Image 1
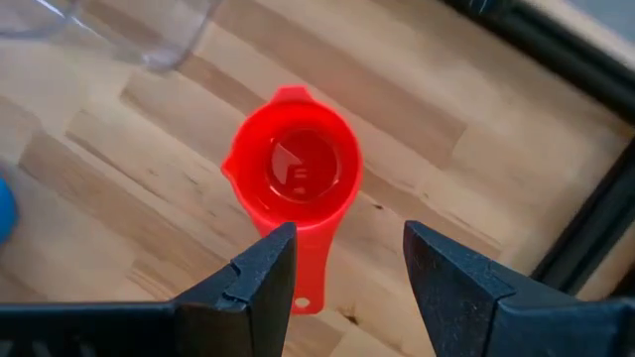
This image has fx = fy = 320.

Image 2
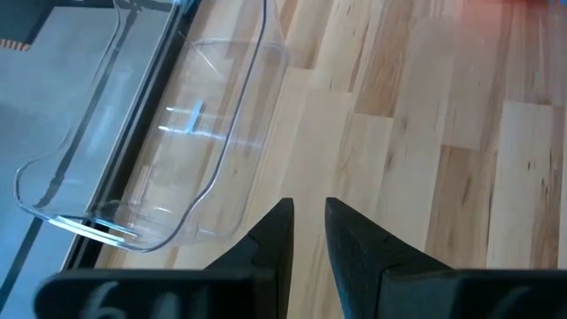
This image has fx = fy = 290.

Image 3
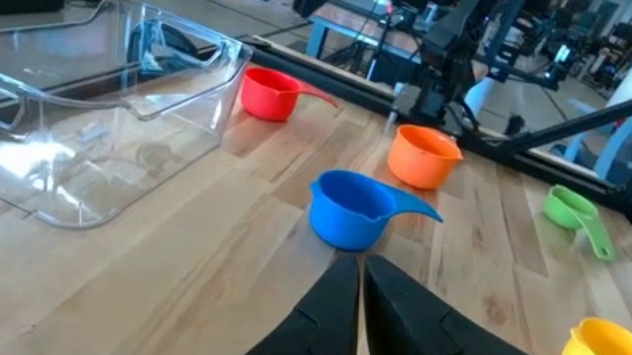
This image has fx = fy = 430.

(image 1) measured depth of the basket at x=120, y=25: 238 millimetres
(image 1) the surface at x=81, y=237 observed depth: 255 millimetres
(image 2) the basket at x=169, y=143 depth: 335 millimetres
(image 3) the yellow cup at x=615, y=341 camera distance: 336 millimetres
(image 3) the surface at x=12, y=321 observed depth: 243 millimetres
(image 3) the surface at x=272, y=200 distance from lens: 428 millimetres
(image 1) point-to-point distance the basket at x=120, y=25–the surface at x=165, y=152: 100 millimetres
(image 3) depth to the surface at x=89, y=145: 311 millimetres
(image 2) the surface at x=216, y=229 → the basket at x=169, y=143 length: 122 millimetres
